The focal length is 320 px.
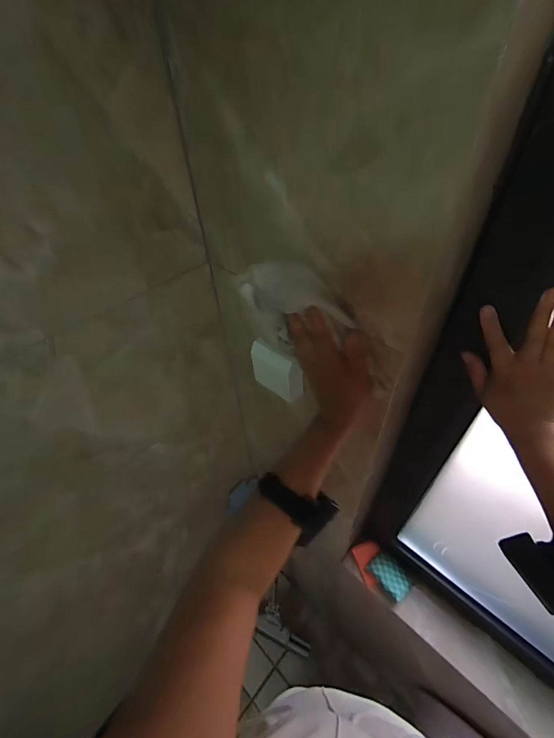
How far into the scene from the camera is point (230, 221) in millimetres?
442

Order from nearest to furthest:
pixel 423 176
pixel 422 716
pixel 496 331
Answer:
1. pixel 423 176
2. pixel 496 331
3. pixel 422 716

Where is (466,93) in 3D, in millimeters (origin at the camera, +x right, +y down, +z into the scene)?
(122, -177, 207)

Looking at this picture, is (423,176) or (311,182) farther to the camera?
(311,182)

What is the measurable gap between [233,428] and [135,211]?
52.7 centimetres

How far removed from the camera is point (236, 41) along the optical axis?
0.963 ft

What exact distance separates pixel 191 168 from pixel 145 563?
84.6 cm

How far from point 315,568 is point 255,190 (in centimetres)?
154.0

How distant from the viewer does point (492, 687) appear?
737 millimetres

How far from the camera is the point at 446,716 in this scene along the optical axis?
2.940 ft

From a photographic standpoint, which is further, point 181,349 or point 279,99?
point 181,349

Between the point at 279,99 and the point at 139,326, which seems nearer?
the point at 279,99

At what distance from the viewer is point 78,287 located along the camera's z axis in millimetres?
400

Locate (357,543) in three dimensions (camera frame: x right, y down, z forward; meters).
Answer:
(0.232, 0.504, 0.929)

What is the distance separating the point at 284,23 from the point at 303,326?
0.887 ft

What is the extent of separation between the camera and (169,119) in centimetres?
38.5

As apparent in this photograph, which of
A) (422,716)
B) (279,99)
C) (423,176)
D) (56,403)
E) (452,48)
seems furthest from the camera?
(422,716)

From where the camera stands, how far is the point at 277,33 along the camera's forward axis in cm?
26.6

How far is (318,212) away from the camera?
1.097 feet

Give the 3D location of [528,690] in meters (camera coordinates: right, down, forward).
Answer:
(0.555, 0.711, 0.714)

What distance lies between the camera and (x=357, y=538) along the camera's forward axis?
0.928m

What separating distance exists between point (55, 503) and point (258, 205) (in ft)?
1.824

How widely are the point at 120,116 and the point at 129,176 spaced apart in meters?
0.056
